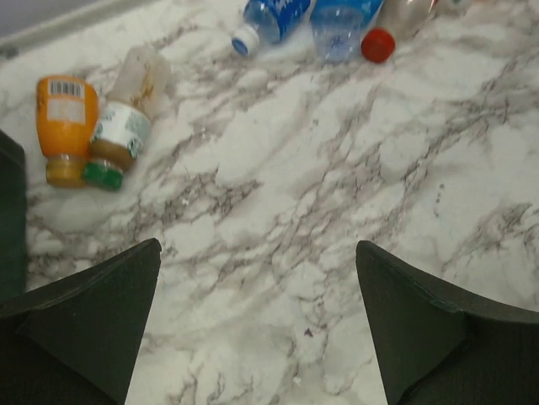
Which way would you flick the orange bottle seen at column 68, row 101, left or right from the camera's view, to shrink its gap to the blue-capped bottle seen at column 270, row 18?
right
If the blue-capped bottle seen at column 270, row 18 and the orange bottle seen at column 68, row 101 traded places in a tray, with the blue-capped bottle seen at column 270, row 18 moving to where the orange bottle seen at column 68, row 101 is, which way in the image would the blue-capped bottle seen at column 270, row 18 move, right or left?
left
